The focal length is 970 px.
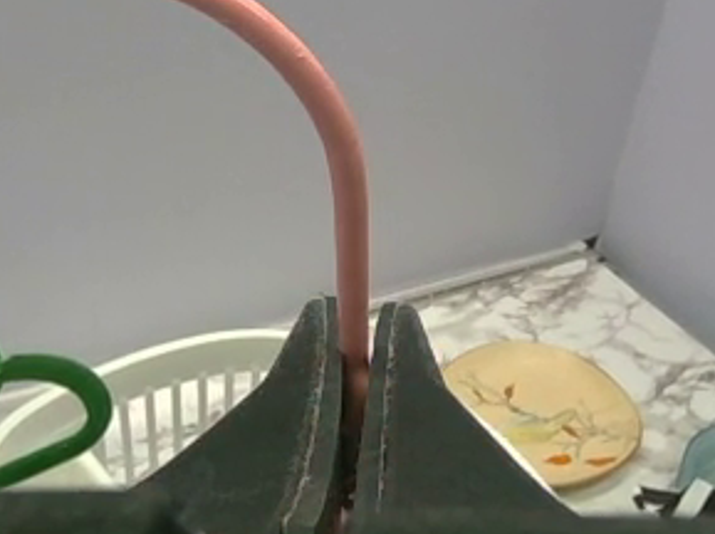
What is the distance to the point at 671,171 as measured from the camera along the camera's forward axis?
3.809 ft

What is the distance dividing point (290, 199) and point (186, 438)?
0.928ft

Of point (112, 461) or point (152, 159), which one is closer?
point (112, 461)

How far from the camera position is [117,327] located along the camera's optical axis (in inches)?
38.29

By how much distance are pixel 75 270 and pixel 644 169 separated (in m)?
0.695

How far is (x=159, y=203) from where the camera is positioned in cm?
91.6

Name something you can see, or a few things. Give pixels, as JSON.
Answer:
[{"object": "pink hanger", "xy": [233, 8]}]

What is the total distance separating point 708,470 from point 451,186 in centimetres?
41.0

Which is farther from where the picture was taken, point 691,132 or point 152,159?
point 691,132

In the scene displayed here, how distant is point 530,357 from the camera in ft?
3.433

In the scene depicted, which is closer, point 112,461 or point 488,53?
point 112,461

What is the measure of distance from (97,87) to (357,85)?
25.7cm

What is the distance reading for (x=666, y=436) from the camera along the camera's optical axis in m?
0.982

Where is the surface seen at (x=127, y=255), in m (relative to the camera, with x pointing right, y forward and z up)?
(-0.216, 0.930, 0.012)

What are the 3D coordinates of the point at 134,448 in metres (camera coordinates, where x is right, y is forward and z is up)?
(-0.177, 0.794, -0.144)

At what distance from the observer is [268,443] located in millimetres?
92

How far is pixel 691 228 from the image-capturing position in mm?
1155

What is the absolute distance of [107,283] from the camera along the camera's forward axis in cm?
93.7
